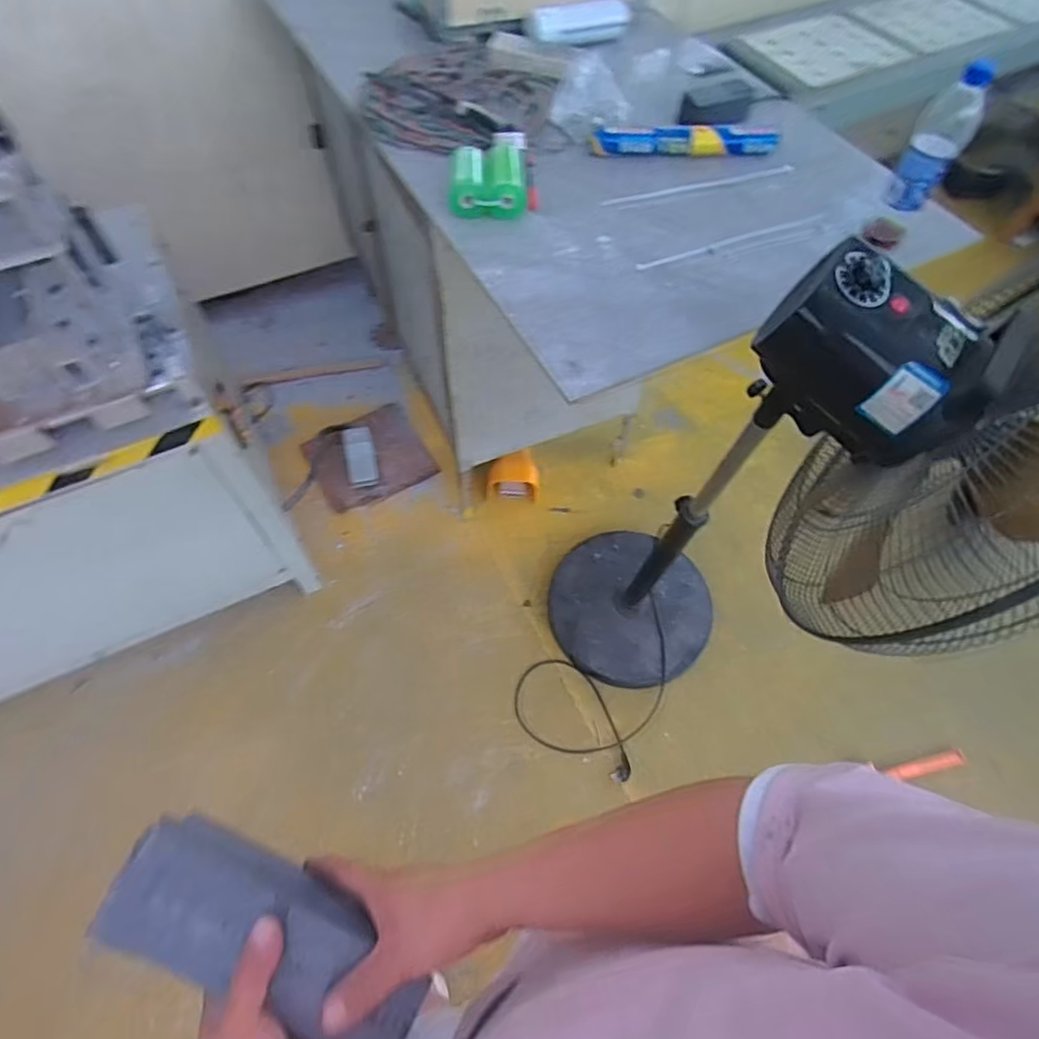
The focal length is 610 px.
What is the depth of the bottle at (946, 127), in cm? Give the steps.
Opposite edges: (991, 62), (889, 207)
Real size ≈ 23.3 cm
Size in the image = √((991 - 889)² + (207 - 62)²) = 177 px
Distance = focal length · real size / size in the image = 610 · 23.3 / 177 = 80.3 cm
